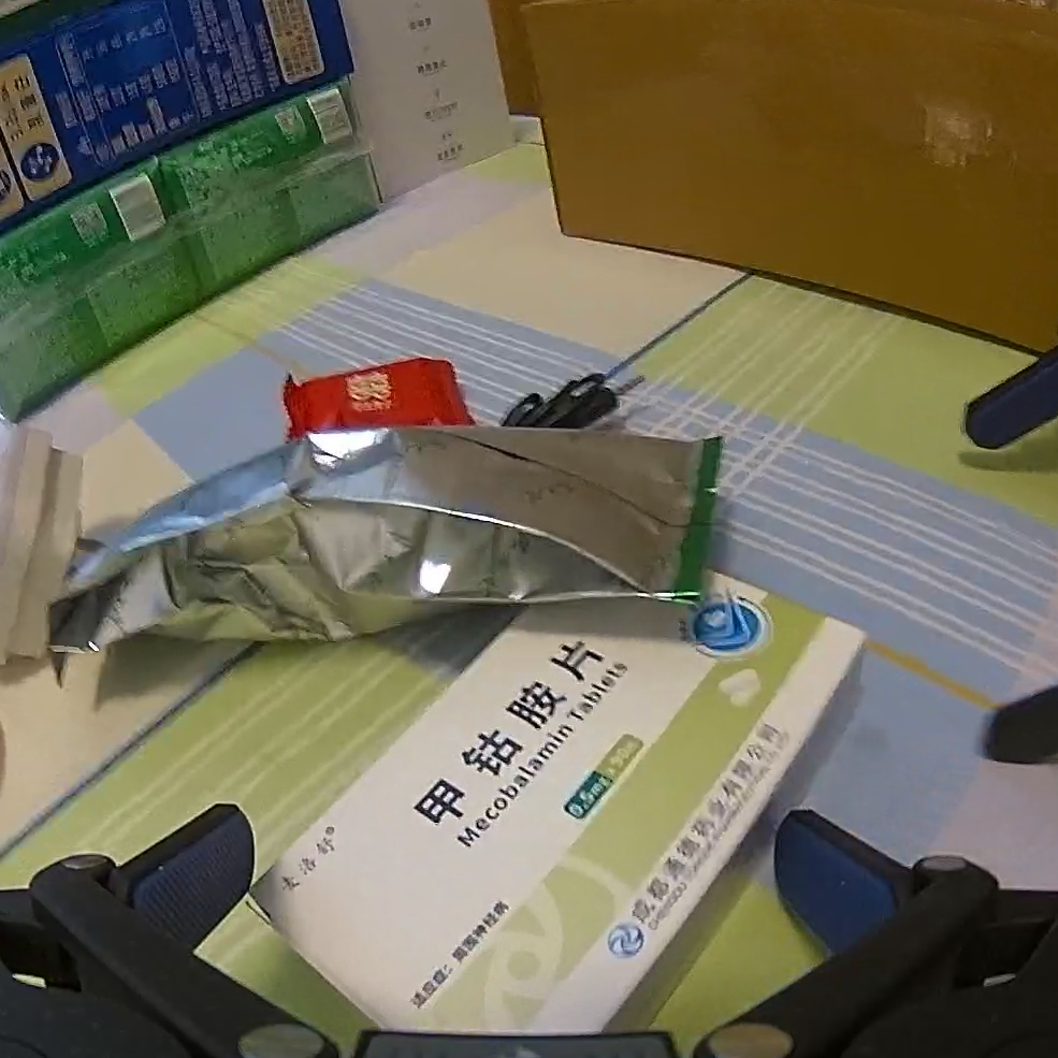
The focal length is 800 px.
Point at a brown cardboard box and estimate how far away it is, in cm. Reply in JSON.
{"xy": [908, 142], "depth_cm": 23.4}
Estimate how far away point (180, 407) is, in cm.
32.7
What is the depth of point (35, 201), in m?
0.307
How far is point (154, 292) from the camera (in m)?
0.375
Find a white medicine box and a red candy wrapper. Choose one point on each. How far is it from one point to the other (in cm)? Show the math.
White medicine box: at (564, 797), depth ≈ 13.9 cm
Red candy wrapper: at (378, 394), depth ≈ 25.7 cm
Difference in the image plane ≈ 12.0 cm
Depth difference = 25.7 − 13.9 = 11.8 cm
Distance = √(difference in the image plane² + depth difference²) = √(12.0² + 11.8²) = 16.8 cm
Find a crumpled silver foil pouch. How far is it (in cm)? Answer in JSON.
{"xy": [405, 539], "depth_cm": 16.3}
